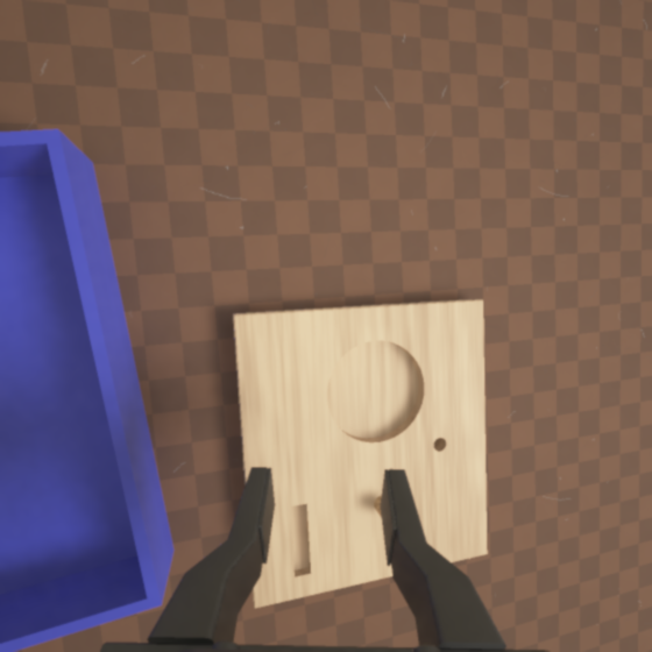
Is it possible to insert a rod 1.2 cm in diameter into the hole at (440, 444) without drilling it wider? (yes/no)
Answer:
no
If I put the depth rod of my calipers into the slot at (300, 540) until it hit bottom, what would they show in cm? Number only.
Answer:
0.4
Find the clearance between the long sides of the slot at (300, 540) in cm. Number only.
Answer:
0.8
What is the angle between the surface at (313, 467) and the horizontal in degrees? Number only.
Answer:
0
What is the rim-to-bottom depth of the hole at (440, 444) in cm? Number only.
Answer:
0.8
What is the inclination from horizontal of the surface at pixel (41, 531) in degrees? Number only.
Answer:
0
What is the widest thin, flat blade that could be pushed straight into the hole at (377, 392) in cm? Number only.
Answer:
4.7
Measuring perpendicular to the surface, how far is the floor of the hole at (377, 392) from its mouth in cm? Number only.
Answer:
0.6
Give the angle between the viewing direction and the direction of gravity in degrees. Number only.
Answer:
14
